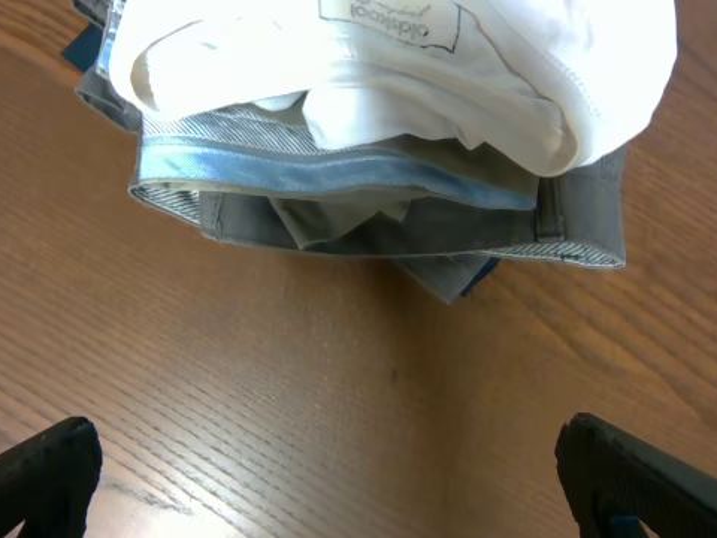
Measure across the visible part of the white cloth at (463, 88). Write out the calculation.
Actual span ~ 22.5 cm
Opposite edges: (114, 88), (663, 88)
Span in the image = 663 - 114 = 549 px
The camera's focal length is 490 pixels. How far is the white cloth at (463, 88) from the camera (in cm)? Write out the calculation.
Depth = focal length * actual span / span in the image = 490 * 22.5 / 549 = 20.1 cm
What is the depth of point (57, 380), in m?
0.27
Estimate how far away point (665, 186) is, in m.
0.31
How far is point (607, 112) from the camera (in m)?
0.20
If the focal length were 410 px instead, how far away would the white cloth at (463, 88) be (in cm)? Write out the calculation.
Depth = focal length * actual span / span in the image = 410 * 22.5 / 549 = 16.8 cm
